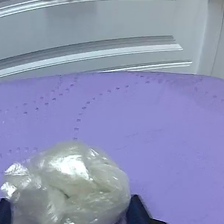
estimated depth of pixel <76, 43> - 0.552 m
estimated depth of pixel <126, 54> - 0.623 m
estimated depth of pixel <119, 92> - 0.209 m
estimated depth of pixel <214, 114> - 0.193 m
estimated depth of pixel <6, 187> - 0.092 m
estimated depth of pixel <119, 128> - 0.173 m
